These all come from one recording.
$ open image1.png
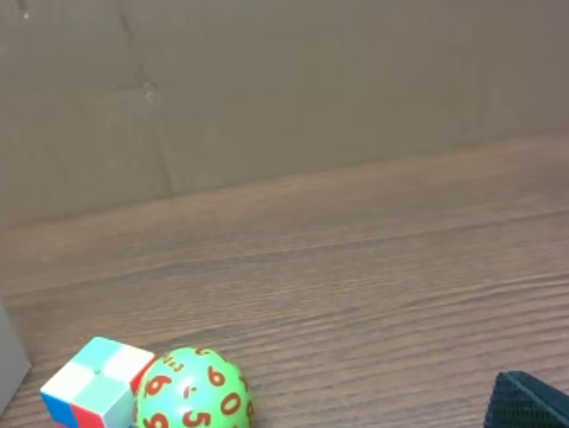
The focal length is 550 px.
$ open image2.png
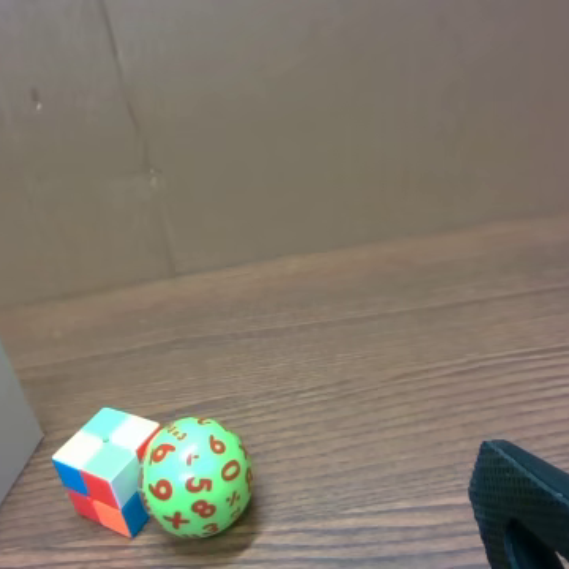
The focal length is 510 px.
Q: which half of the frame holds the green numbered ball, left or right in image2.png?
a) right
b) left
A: b
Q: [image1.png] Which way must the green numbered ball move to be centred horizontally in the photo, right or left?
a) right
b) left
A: a
